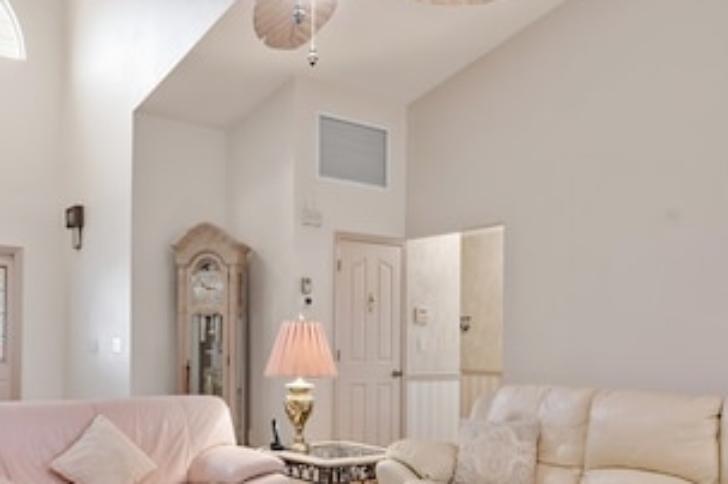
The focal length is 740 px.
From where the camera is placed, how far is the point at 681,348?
4469mm

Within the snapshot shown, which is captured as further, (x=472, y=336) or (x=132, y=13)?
(x=472, y=336)

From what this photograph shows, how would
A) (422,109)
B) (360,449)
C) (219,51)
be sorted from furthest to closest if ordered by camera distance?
(422,109)
(219,51)
(360,449)

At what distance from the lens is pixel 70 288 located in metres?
6.41

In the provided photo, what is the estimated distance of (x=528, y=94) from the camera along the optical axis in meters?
5.43

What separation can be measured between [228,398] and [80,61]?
3.29 m

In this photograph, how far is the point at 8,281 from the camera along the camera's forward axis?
6325 mm

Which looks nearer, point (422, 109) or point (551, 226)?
point (551, 226)

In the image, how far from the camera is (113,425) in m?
3.55

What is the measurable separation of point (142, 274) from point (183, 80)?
55.9 inches

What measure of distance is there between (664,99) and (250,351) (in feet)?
10.6

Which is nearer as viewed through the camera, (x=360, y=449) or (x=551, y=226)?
(x=360, y=449)

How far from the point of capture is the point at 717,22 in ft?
15.2

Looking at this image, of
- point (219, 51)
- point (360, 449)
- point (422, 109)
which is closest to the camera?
point (360, 449)

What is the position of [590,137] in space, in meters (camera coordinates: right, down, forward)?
(1.41, -0.63, 5.05)

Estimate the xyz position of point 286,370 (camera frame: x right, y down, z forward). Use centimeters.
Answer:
(-42, 68, 383)

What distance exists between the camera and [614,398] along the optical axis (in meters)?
3.64

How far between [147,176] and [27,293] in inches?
73.3

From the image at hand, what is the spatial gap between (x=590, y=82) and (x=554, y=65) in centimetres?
32

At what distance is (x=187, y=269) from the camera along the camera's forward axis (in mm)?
5454

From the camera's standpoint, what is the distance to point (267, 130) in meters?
5.69

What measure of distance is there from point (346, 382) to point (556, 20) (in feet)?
9.44

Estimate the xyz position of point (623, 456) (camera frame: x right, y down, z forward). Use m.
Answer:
(1.17, 0.99, 3.43)
